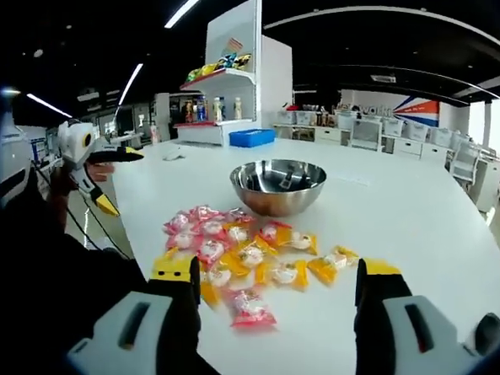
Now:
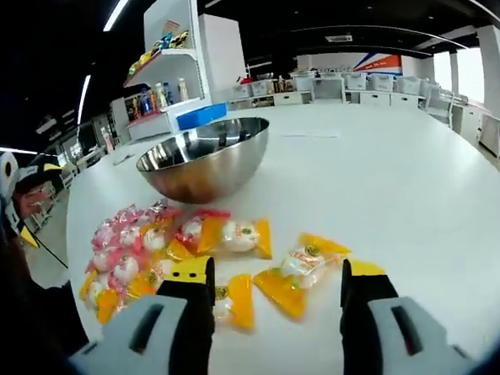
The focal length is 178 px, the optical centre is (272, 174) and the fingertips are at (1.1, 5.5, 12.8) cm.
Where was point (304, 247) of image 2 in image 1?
[337, 251]
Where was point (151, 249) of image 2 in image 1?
[237, 239]
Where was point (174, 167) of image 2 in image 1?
[262, 193]
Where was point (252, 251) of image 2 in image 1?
[306, 249]
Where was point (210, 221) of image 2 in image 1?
[281, 229]
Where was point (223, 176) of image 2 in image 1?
[293, 207]
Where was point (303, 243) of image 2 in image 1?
[336, 249]
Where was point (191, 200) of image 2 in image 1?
[267, 215]
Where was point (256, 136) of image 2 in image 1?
[318, 185]
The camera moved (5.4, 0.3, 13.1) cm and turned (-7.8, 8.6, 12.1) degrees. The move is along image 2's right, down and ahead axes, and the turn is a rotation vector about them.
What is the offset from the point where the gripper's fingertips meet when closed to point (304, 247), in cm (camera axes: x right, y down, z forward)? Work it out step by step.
In image 1: (337, 251)
Lens distortion: too large to triangulate
Estimated depth ≈ 13.8 cm
Right of the camera ≈ 2.6 cm
Down from the camera ≈ 6.1 cm
From the fingertips = (right, down, depth) - fingertips = (2.6, 6.1, 13.8) - (1.1, 5.5, 12.8) = (1.5, 0.6, 1.0) cm
Between the fingers? maybe
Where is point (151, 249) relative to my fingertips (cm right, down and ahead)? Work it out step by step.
In image 1: (237, 239)
Lens distortion: too large to triangulate
Estimated depth ≈ 15.2 cm
Right of the camera ≈ -13.6 cm
Down from the camera ≈ 8.4 cm
From the fingertips = (right, down, depth) - fingertips = (-13.6, 8.4, 15.2) - (1.1, 5.5, 12.8) = (-14.7, 2.9, 2.4) cm
Between the fingers? no
